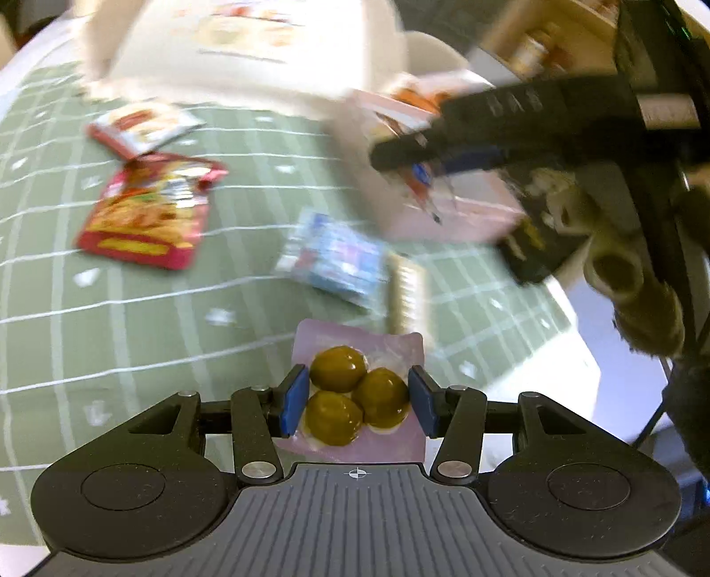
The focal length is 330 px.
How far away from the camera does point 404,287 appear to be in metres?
0.286

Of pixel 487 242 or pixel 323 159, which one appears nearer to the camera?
pixel 323 159

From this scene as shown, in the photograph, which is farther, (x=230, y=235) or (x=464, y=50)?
(x=464, y=50)

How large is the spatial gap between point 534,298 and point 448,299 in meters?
0.172

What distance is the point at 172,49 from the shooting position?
10.98 inches

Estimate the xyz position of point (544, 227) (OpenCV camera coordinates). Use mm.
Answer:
(243, -85, 375)

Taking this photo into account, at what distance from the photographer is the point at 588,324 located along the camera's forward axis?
93.2cm

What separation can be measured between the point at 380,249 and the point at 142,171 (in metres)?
0.224

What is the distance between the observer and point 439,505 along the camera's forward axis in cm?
5.1

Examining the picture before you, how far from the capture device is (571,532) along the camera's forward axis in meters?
0.037

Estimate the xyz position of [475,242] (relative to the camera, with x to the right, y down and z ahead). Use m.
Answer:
(0.153, -0.065, 0.403)

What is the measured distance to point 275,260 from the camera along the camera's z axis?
25.5cm

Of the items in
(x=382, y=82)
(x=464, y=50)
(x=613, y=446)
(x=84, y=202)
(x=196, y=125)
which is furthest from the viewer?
(x=464, y=50)

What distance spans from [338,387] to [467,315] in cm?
22.2

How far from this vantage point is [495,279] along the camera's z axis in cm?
38.3

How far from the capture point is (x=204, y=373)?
0.612 ft

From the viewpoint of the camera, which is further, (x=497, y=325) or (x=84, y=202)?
(x=497, y=325)

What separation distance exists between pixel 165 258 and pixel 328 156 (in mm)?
232

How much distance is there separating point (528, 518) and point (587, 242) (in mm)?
404

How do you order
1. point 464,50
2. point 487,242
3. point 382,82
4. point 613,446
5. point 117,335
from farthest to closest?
point 464,50 → point 382,82 → point 487,242 → point 117,335 → point 613,446

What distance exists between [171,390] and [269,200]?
186mm

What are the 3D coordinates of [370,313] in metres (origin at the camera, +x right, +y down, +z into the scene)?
(0.011, 0.016, 0.269)

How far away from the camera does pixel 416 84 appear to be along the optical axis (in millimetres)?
445
